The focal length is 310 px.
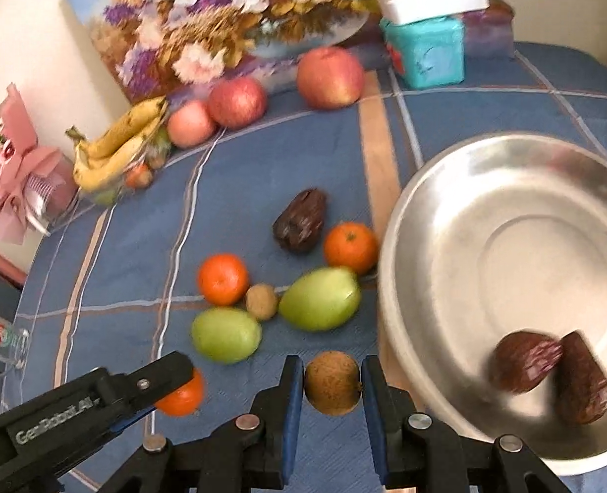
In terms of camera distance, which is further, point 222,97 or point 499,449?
point 222,97

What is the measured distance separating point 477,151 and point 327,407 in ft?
0.651

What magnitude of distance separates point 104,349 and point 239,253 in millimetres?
196

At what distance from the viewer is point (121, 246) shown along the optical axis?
0.353m

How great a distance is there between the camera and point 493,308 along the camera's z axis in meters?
0.158

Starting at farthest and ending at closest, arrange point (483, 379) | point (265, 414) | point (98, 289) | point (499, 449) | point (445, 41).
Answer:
point (98, 289), point (445, 41), point (483, 379), point (265, 414), point (499, 449)

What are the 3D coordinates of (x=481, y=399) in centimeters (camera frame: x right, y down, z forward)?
(9.8, 8.2, 13.1)

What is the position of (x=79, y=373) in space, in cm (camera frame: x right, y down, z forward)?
(-27.8, 14.0, 27.1)

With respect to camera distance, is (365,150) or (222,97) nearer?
(365,150)

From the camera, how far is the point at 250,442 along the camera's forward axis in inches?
2.57

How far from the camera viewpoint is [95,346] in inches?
11.05

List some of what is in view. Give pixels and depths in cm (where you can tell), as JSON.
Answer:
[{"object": "steel bowl", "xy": [429, 204], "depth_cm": 19.3}, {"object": "flower painting", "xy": [231, 11]}, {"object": "pink bouquet", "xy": [13, 179]}, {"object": "small brown fruit", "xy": [262, 301], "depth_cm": 20.4}, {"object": "dark fruit", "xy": [301, 226], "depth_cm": 21.4}, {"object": "teal box", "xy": [427, 53], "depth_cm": 25.7}]

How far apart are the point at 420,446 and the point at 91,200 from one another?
54.4 centimetres

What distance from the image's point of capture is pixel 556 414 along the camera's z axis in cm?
10.6

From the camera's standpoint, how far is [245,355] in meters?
0.189

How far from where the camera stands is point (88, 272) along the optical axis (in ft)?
1.192

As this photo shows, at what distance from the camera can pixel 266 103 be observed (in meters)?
0.371

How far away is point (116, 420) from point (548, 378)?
215 millimetres
